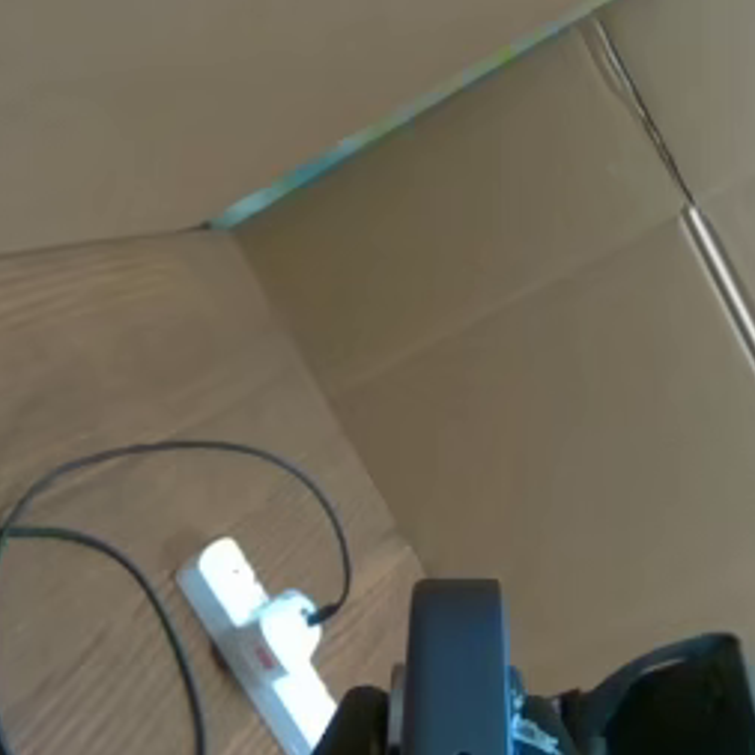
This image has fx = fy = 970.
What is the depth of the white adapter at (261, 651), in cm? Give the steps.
True size: about 6.4 cm
Edge pixels: (234, 669), (309, 621)
Size in pixels = sqrt((309 - 234)^2 + (669 - 621)^2) = 89 px
Distance = focal length * true size / size in pixels = 970 * 6.4 / 89 = 69.8 cm
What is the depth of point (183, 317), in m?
0.879
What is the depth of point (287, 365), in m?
1.027
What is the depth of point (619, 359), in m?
1.009
